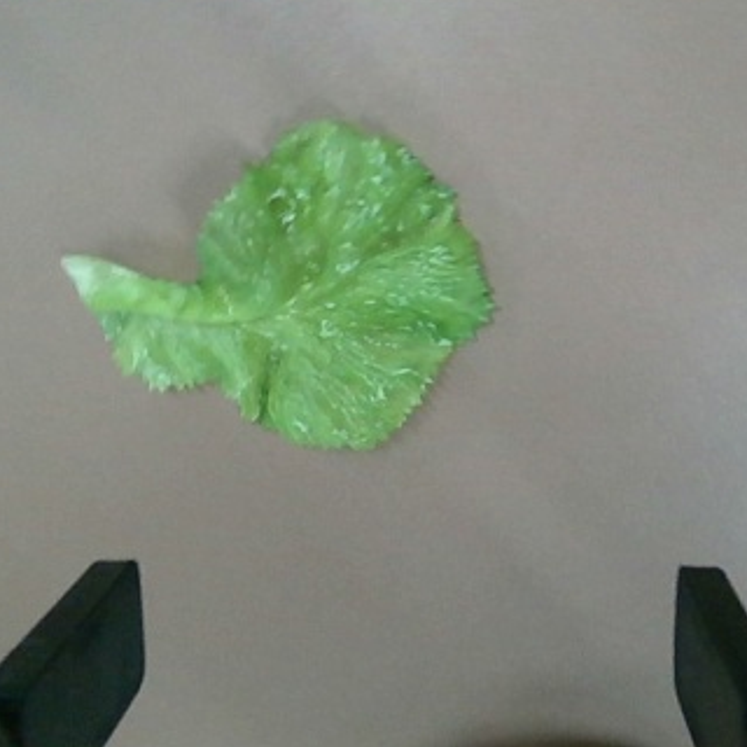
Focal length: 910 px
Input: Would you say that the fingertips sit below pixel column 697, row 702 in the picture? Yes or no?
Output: No
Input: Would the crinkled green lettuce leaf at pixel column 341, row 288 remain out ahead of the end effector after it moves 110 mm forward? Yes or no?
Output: Yes
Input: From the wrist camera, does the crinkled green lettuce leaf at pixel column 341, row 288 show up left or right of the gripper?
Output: Left
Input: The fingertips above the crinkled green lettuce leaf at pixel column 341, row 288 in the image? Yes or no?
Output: No
